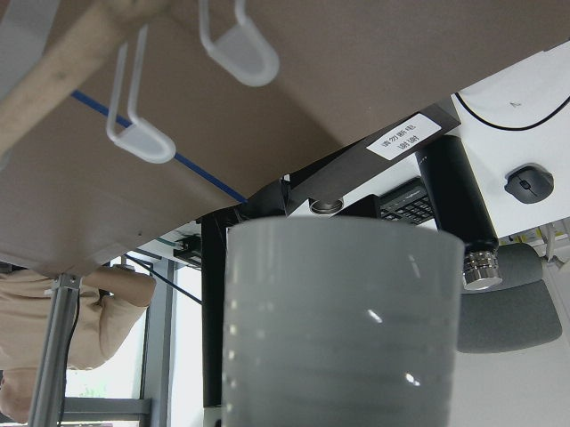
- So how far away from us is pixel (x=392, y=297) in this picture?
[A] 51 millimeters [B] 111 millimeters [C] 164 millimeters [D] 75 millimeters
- [B]
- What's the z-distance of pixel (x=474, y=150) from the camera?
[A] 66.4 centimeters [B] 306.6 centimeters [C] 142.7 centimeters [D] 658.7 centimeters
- [A]
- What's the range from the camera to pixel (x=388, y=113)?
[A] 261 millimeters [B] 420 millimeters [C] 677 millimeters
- [B]
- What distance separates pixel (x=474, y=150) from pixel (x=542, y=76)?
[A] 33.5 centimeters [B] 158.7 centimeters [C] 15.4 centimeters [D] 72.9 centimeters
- [C]
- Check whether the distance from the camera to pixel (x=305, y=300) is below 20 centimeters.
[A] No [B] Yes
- [B]
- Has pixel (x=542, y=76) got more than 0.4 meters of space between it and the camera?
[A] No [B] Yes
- [B]
